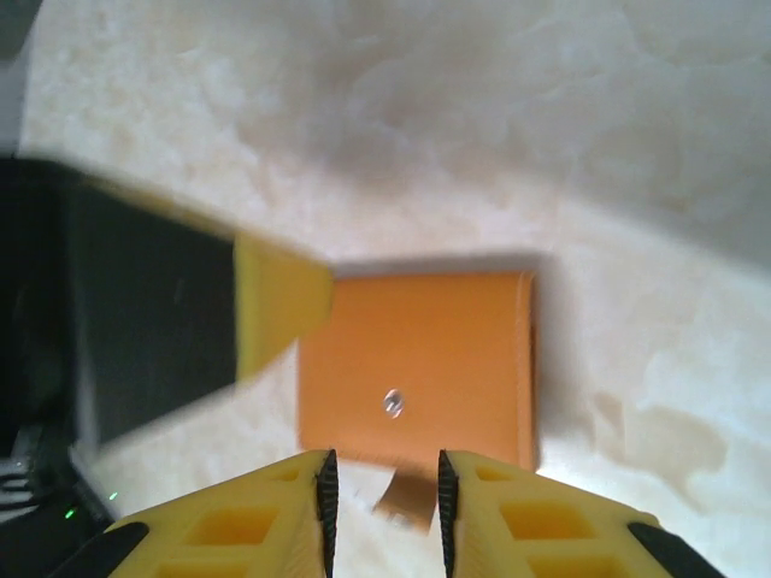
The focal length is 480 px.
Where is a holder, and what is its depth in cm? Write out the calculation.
Position in the image: (416, 361)
Edges: (414, 275), (418, 529)
Size in pixels = √((418 − 414)² + (529 − 275)²) = 254 px
Actual size ≈ 9.2 cm
Depth = focal length × actual size ÷ size in pixels = 480 × 9.2 ÷ 254 = 17.4 cm
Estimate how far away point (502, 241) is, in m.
0.18
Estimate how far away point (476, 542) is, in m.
0.07
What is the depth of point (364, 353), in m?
0.19
